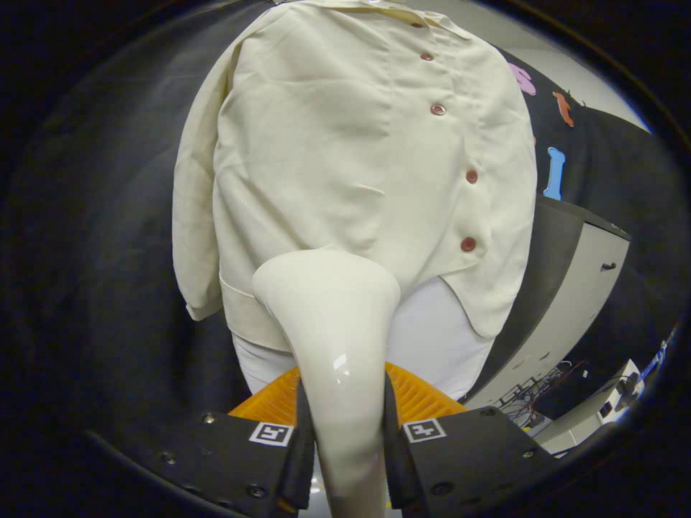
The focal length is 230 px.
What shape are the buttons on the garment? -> Round
Going by depth from the camera, is the spot at [334, 338] the nearer one relative to the button placket at [460, 180]? -> Yes
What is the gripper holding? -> A glossy white object with a flared end
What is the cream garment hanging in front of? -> A black backdrop
Distance, pixel [227, 265] to the hanging sleeve at [195, 216] (cm)? -> 6.2 centimetres
